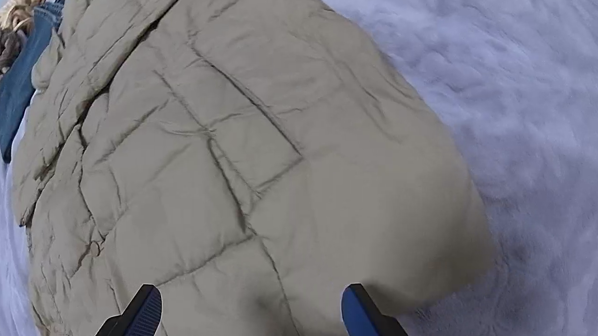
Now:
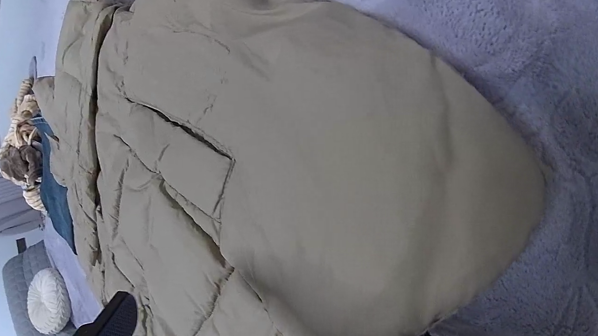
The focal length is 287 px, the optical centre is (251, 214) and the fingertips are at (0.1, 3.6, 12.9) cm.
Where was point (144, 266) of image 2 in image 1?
[128, 204]
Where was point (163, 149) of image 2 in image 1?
[230, 114]
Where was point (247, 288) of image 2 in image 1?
[264, 256]
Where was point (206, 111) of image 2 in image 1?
[294, 110]
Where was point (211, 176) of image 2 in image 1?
[273, 159]
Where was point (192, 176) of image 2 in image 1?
[253, 151]
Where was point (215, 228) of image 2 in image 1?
[251, 199]
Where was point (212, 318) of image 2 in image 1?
[194, 274]
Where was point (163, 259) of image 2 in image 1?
[171, 206]
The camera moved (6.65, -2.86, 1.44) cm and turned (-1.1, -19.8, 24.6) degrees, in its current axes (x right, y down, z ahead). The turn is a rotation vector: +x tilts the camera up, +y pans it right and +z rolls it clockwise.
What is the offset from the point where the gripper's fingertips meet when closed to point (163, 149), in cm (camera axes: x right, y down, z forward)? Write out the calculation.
Same point in image 1: (230, 114)
Lens distortion: small
Without the rotation = (230, 114) rotated by (1.1, 19.8, -24.6) degrees = (286, 104)
Shift in x = 286 − 163 = 123 px
Pixels from centre = 286 − 251 = 35 px
Depth = (focal length × move right − pixels from centre × move ahead) / shift = (287 × 6.65 − 35 × 1.44) / 123 = (1908.55 − 50.4) / 123 = 1858.15 / 123 = 15.1 cm
Right of the camera ≈ -4.9 cm
Down from the camera ≈ -3.6 cm
From the fingertips = (right, down, depth) − fingertips = (-4.9, -3.6, 15.1) − (0.1, 3.6, 12.9) = (-5.0, -7.2, 2.2) cm
Would closing now pinch that exact spot? no
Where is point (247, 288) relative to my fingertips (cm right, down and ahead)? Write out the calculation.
Same point in image 1: (264, 256)
Lens distortion: small
Without the rotation = (264, 256) rotated by (1.1, 19.8, -24.6) degrees = (383, 222)
Shift in x = 383 − 247 = 136 px
Pixels from centre = 383 − 251 = 132 px
Depth = (focal length × move right − pixels from centre × move ahead) / shift = (287 × 6.65 − 132 × 1.44) / 136 = (1908.55 − 190.08) / 136 = 1718.47 / 136 = 12.6 cm
Right of the camera = (x − centre x) × depth / focal length = (247 − 251) × 12.6 / 287 = -0.2 cm
Down from the camera = (y − centre y) × depth / focal length = (288 − 214) × 12.6 / 287 = 3.2 cm
From the fingertips = (right, down, depth) − fingertips = (-0.2, 3.2, 12.6) − (0.1, 3.6, 12.9) = (-0.3, -0.4, -0.3) cm
Would closing now pinch that exact spot? yes
